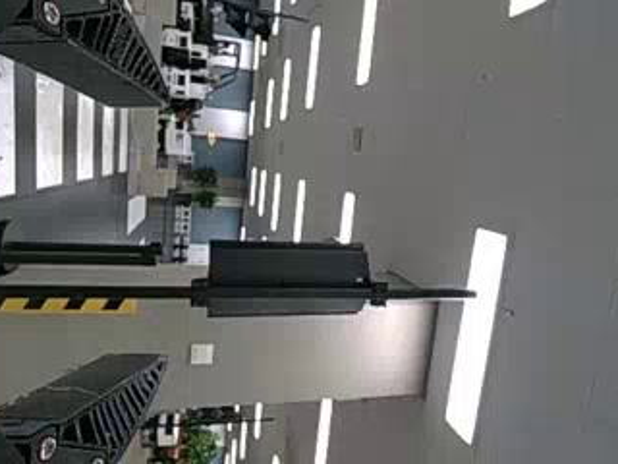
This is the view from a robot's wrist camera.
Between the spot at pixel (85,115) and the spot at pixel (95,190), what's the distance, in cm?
~81.5 centimeters

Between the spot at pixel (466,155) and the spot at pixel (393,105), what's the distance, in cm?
~122.4 centimeters

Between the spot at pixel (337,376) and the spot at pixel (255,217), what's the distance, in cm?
~781.9 centimeters

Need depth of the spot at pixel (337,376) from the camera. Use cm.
~268.1 centimeters

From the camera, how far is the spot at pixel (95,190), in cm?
~436.4 centimeters

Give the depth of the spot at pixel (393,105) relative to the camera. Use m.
~3.601 meters

